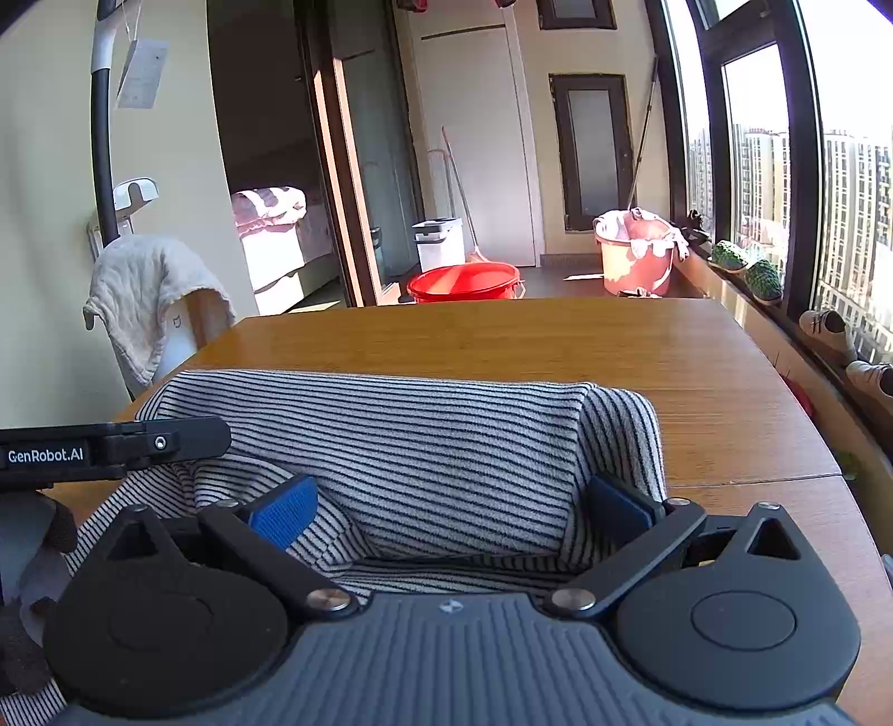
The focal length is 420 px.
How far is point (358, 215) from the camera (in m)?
1.611
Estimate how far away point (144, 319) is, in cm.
39.7
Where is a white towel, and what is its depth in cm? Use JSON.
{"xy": [151, 296], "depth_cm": 39.7}
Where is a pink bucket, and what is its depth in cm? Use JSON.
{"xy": [636, 251], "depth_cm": 163.5}
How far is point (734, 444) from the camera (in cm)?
19.3
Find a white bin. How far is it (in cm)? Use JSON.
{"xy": [441, 243], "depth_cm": 189.2}
